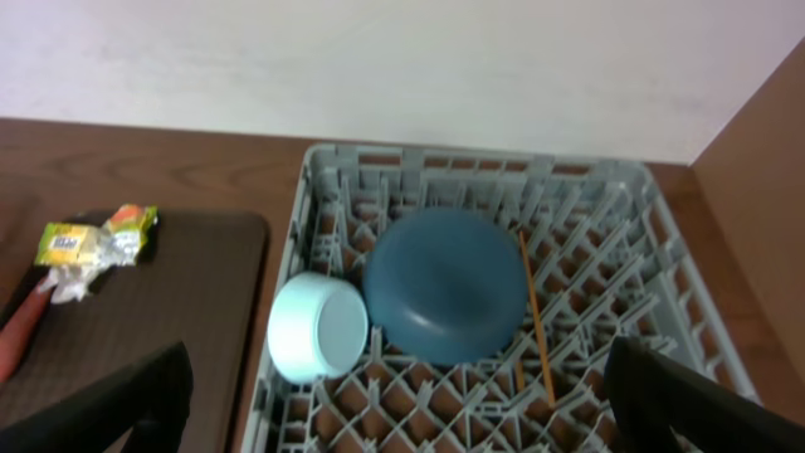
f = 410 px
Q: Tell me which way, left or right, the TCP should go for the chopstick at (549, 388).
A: right
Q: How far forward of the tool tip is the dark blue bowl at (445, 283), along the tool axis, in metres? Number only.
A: 0.310
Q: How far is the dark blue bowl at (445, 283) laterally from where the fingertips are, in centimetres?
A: right by 5.0
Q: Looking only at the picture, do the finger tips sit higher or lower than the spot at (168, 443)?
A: higher
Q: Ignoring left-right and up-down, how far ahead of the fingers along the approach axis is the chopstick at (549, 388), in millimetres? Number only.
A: 274
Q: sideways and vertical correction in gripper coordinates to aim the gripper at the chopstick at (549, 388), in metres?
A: right by 0.170 / down by 0.292
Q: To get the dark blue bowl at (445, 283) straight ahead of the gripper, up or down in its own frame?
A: down
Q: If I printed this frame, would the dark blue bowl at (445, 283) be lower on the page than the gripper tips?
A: no
